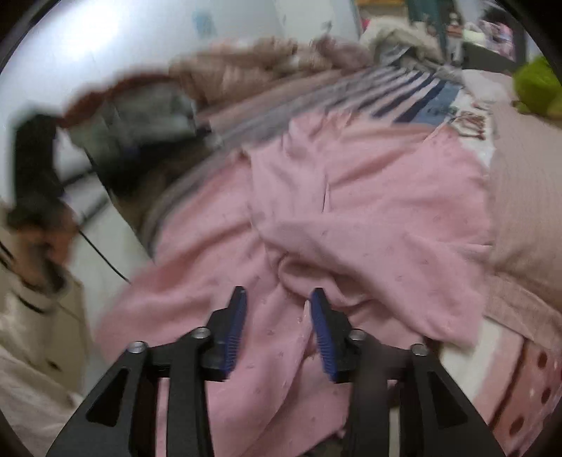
I'm checking: the spot at pixel (205, 239) further than 40 cm from the camera? Yes or no?
=> no
Could you estimate how far the spot at pixel (212, 123) is from the camera in centimeters?
=> 57.3
i need the depth for the spot at pixel (331, 415)
I need it in centimeters.
=> 10.5
